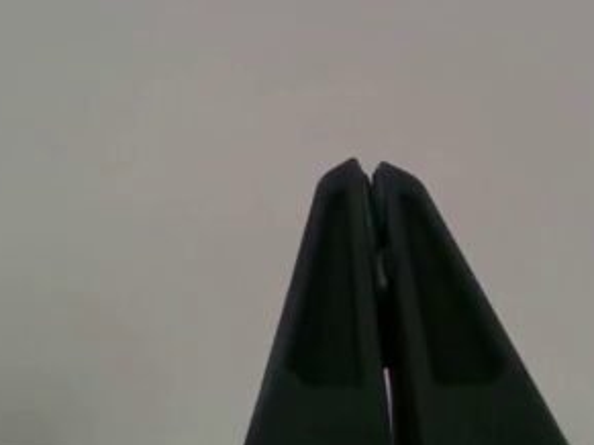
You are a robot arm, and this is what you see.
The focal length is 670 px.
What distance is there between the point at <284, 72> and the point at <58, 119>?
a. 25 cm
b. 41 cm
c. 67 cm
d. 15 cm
d. 15 cm
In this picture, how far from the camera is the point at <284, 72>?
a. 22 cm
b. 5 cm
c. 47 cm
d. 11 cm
c. 47 cm
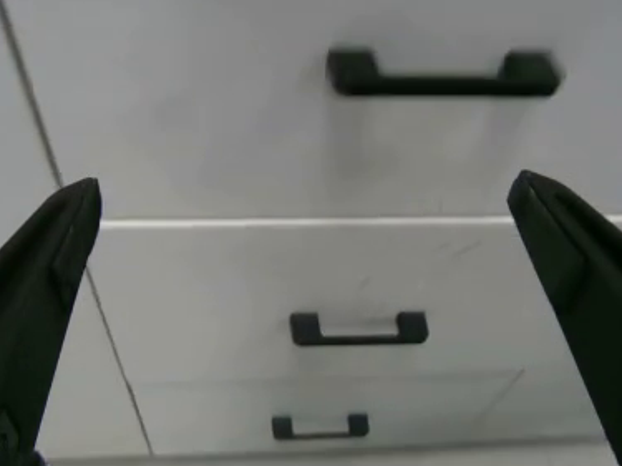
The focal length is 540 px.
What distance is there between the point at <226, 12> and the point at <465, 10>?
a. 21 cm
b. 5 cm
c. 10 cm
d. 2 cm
c. 10 cm
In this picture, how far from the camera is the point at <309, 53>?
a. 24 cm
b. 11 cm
a. 24 cm
